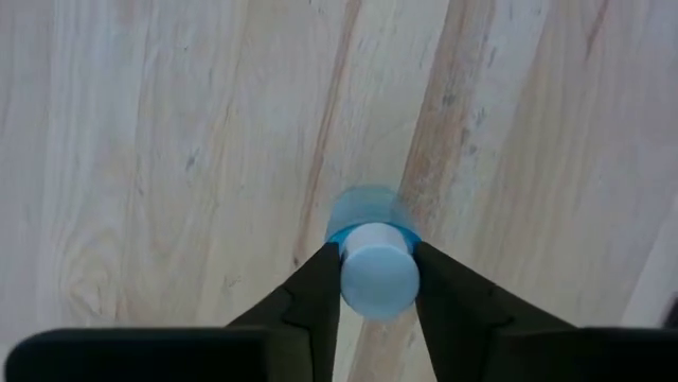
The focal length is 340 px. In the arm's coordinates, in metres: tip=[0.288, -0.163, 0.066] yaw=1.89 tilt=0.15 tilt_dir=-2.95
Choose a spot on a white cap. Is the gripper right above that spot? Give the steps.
White cap: pixel (379, 272)
Going straight down, the gripper lands at: (373, 254)
Error right in the image ~ 0.001 m
Error up in the image ~ 0.000 m
Image right, in the arm's axes = (cos(yaw), sin(yaw)) = (cos(1.89), sin(1.89)) = (-0.314, 0.949)
Image up, in the arm's axes = (-sin(yaw), cos(yaw)) = (-0.949, -0.314)
Move = error right * image right + error up * image up = 0.001 * (-0.314, 0.949) + 0.000 * (-0.949, -0.314) = (0.000, 0.001) m
Goal = tip + move = (0.288, -0.163) + (0.000, 0.001) = (0.288, -0.162) m
Distance to move = sqrt(0.000**2 + 0.001**2) = 0.001 m
Lined up (within 0.02 m)? 0.001 < 0.02, so yes
